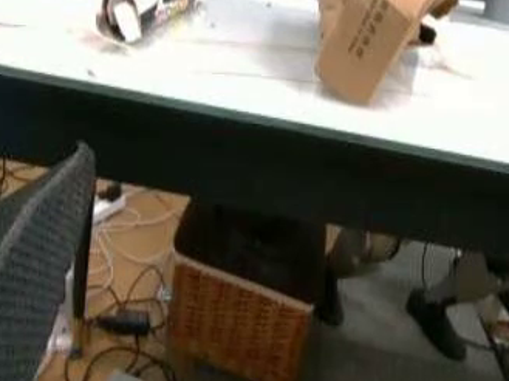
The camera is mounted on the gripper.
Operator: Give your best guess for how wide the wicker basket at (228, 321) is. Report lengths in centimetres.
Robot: Approximately 18.1 cm.
